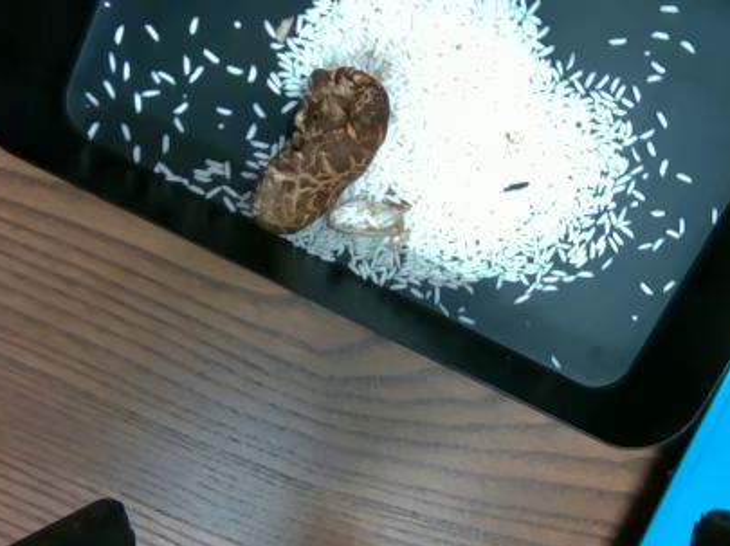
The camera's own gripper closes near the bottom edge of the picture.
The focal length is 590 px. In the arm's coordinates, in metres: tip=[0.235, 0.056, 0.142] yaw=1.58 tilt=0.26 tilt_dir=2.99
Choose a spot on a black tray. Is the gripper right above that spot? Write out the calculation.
Black tray: at (431, 352)
Going straight down, the gripper lands at: (399, 349)
Error right in the picture ≈ 0.012 m
Error up in the picture ≈ -0.002 m
Picture right, in the arm's axes = (cos(yaw), sin(yaw)) = (cos(1.58), sin(1.58)) = (-0.009, 1.000)
Picture up, in the arm's axes = (-sin(yaw), cos(yaw)) = (-1.000, -0.009)
Move = error right × picture right + error up × picture up = 0.012 × (-0.009, 1.000) + (-0.002) × (-1.000, -0.009) = (0.002, 0.012) m
Target = tip + move = (0.235, 0.056) + (0.002, 0.012) = (0.237, 0.068) m
Distance to move = √(0.002² + 0.012²) = 0.012 m
Lined up (within 0.02 m)? 0.012 < 0.02, so yes
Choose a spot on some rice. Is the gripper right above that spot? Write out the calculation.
Rice: at (503, 145)
Going straight down, the gripper lands at: (399, 349)
Error right in the picture ≈ 0.041 m
Error up in the picture ≈ 0.076 m
Picture right, in the arm's axes = (cos(yaw), sin(yaw)) = (cos(1.58), sin(1.58)) = (-0.009, 1.000)
Picture up, in the arm's axes = (-sin(yaw), cos(yaw)) = (-1.000, -0.009)
Move = error right × picture right + error up × picture up = 0.041 × (-0.009, 1.000) + 0.076 × (-1.000, -0.009) = (-0.076, 0.040) m
Target = tip + move = (0.235, 0.056) + (-0.076, 0.040) = (0.159, 0.096) m
Distance to move = √((-0.076)² + 0.040²) = 0.086 m
Lined up (within 0.02 m)? 0.086 ≥ 0.02, so no
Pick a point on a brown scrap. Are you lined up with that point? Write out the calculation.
Brown scrap: at (325, 145)
Going straight down, the gripper lands at: (399, 349)
Error right in the picture ≈ -0.025 m
Error up in the picture ≈ 0.072 m
Picture right, in the arm's axes = (cos(yaw), sin(yaw)) = (cos(1.58), sin(1.58)) = (-0.009, 1.000)
Picture up, in the arm's axes = (-sin(yaw), cos(yaw)) = (-1.000, -0.009)
Move = error right × picture right + error up × picture up = -0.025 × (-0.009, 1.000) + 0.072 × (-1.000, -0.009) = (-0.072, -0.026) m
Target = tip + move = (0.235, 0.056) + (-0.072, -0.026) = (0.163, 0.030) m
Distance to move = √((-0.072)² + (-0.026)²) = 0.077 m
Lined up (within 0.02 m)? 0.077 ≥ 0.02, so no
